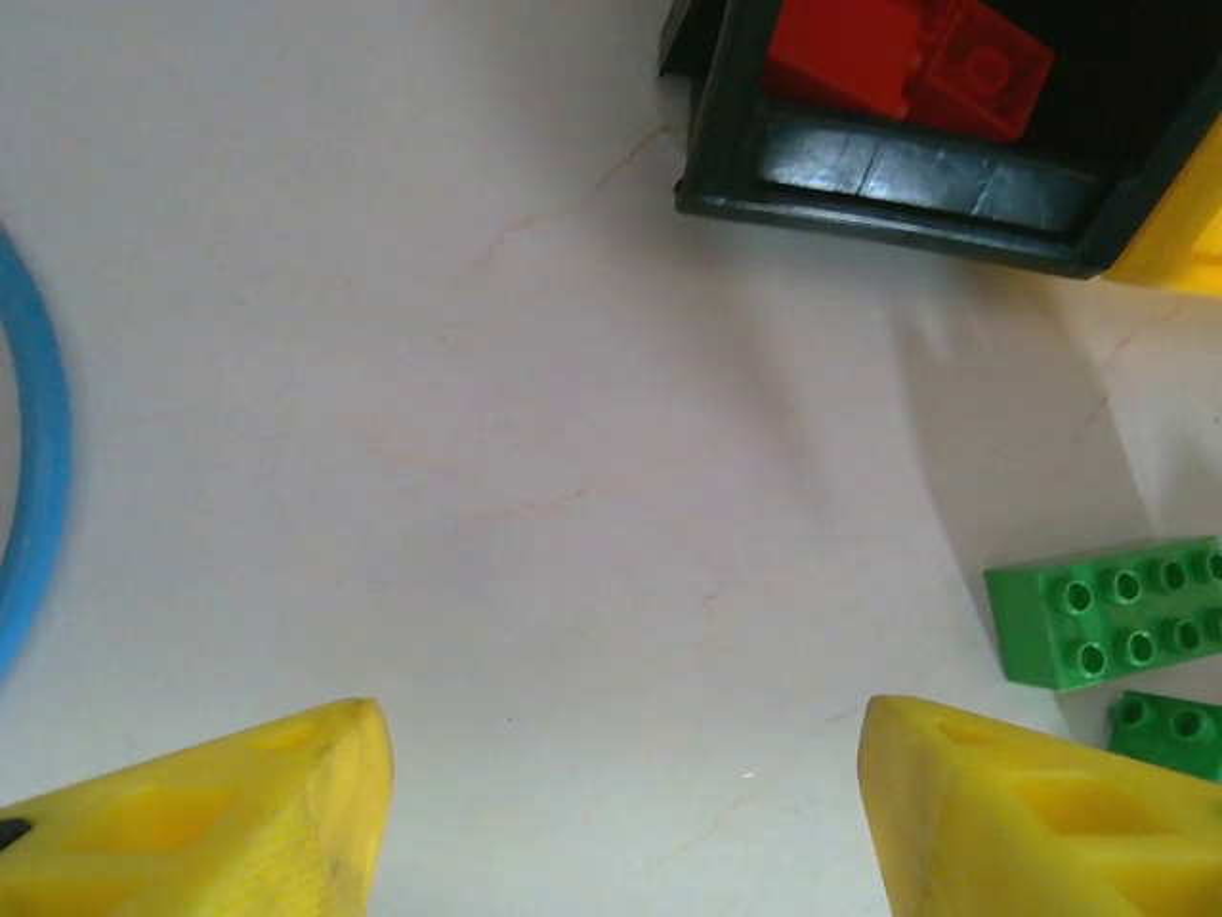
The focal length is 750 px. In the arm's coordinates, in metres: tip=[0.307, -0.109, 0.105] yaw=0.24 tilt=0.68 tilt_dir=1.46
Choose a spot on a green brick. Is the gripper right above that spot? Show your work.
Green brick: at (1089, 619)
Going straight down, the gripper lands at: (525, 671)
Offset right in the image: about 0.144 m
Offset up in the image: about 0.009 m
Image right, in the arm's axes = (cos(yaw), sin(yaw)) = (cos(0.24), sin(0.24)) = (0.971, 0.238)
Image up, in the arm's axes = (-sin(yaw), cos(yaw)) = (-0.238, 0.971)
Move = offset right * image right + offset up * image up = 0.144 * (0.971, 0.238) + 0.009 * (-0.238, 0.971) = (0.138, 0.043) m
Goal = tip + move = (0.307, -0.109) + (0.138, 0.043) = (0.445, -0.066) m
Distance to move = sqrt(0.138^2 + 0.043^2) = 0.145 m
Lined up (within 0.02 m)? 0.145 >= 0.02, so no
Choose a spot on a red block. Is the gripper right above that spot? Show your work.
Red block: at (978, 86)
Going straight down, the gripper lands at: (525, 671)
Offset right in the image: about 0.120 m
Offset up in the image: about 0.154 m
Image right, in the arm's axes = (cos(yaw), sin(yaw)) = (cos(0.24), sin(0.24)) = (0.971, 0.238)
Image up, in the arm's axes = (-sin(yaw), cos(yaw)) = (-0.238, 0.971)
Move = offset right * image right + offset up * image up = 0.120 * (0.971, 0.238) + 0.154 * (-0.238, 0.971) = (0.080, 0.178) m
Goal = tip + move = (0.307, -0.109) + (0.080, 0.178) = (0.387, 0.069) m
Distance to move = sqrt(0.080^2 + 0.178^2) = 0.195 m
Lined up (within 0.02 m)? 0.195 >= 0.02, so no
